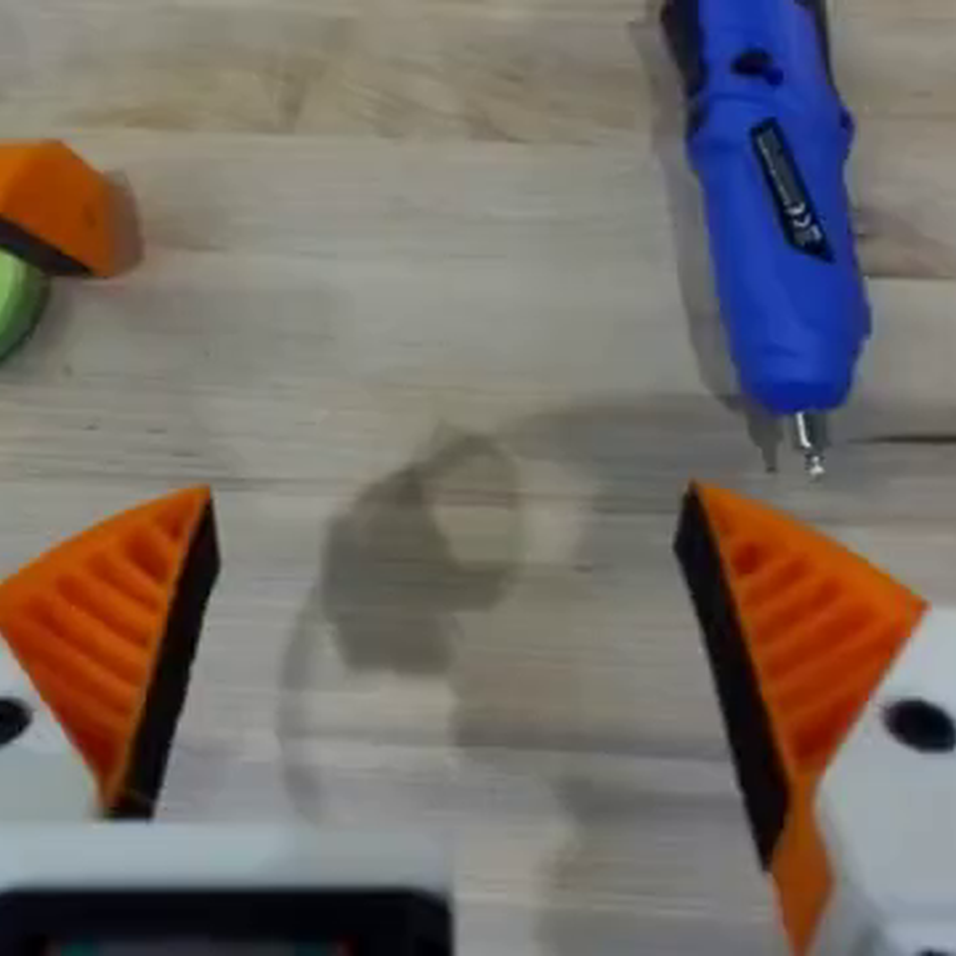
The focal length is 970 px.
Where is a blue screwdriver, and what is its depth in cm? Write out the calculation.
Pixel: (750, 43)
Opposite edges: (710, 245), (849, 218)
Apparent span = √((849 − 710)² + (245 − 218)²) = 142 px
Physical span ≈ 4.4 cm
Distance from the camera = focal length × physical span / apparent span = 970 × 4.4 / 142 = 30.1 cm
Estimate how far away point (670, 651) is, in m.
0.356
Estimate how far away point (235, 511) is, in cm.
36.6
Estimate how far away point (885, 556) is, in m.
0.354
